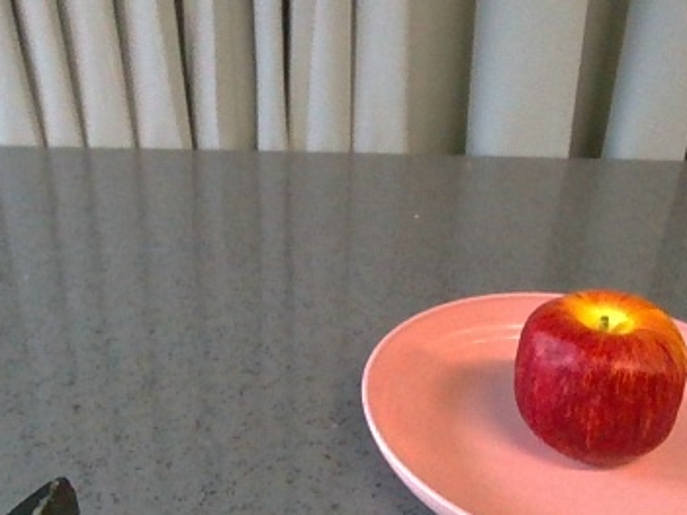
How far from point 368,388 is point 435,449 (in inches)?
1.56

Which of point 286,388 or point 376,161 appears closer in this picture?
point 286,388

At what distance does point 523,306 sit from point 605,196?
28.8cm

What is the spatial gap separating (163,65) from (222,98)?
5.9 centimetres

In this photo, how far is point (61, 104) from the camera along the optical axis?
29.03 inches

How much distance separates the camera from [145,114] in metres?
0.741

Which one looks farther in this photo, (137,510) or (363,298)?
(363,298)

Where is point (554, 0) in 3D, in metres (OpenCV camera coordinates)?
(0.179, -0.217, 0.686)

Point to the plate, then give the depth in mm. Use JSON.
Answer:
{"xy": [462, 433], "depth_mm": 354}

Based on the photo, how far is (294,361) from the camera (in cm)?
41.8

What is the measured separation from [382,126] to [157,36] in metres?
0.217

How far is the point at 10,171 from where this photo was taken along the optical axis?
0.693m

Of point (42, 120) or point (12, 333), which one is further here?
point (42, 120)

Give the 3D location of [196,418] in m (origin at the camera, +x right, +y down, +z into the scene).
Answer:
(-0.071, 0.077, 0.369)

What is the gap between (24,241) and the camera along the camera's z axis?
1.819 feet

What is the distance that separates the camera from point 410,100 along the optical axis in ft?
2.433

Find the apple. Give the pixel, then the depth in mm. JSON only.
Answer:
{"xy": [599, 378], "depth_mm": 302}

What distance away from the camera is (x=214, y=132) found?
73.8 centimetres

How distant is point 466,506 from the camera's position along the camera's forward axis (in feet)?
1.003
